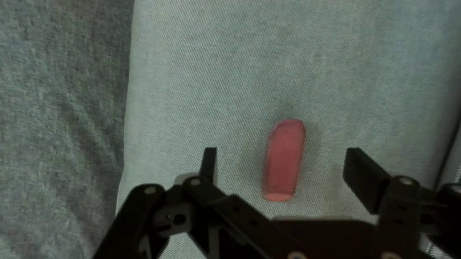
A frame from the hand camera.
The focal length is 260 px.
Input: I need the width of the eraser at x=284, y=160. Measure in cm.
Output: 2.4
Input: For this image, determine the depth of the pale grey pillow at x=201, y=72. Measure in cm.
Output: 17.5
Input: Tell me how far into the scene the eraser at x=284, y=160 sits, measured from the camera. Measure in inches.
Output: 6.9
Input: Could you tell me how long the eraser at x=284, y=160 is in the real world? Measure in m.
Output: 0.059
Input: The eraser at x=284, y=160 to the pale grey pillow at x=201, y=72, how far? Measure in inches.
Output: 3.2
